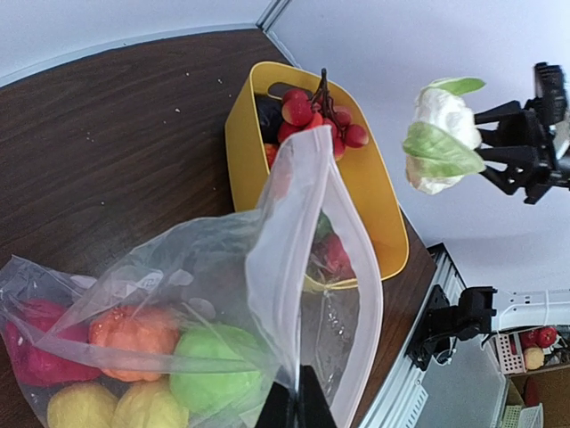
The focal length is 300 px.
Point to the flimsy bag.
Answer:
(178,259)

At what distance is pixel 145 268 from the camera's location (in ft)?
0.985

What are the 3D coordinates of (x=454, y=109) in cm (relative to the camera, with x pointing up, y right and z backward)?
(10.6, 15.0, -23.7)

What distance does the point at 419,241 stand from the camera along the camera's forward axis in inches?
25.24

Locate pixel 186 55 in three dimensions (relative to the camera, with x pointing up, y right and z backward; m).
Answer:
(0.291, -0.184, -0.445)

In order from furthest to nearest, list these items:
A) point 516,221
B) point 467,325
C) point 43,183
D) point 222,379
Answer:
point 516,221
point 467,325
point 43,183
point 222,379

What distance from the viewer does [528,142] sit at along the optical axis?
0.222 meters

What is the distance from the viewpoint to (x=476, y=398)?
582mm

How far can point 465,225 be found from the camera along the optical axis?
2.050ft

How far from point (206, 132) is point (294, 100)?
0.141m

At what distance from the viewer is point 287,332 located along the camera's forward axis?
0.277 feet

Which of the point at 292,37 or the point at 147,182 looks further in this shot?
the point at 292,37

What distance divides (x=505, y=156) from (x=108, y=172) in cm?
42.9

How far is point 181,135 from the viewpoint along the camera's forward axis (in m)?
0.388

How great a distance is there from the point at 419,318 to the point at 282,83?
0.500 metres

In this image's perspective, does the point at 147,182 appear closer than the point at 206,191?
Yes

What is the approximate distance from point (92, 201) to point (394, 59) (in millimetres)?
585

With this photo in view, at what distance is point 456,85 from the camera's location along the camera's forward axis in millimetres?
249
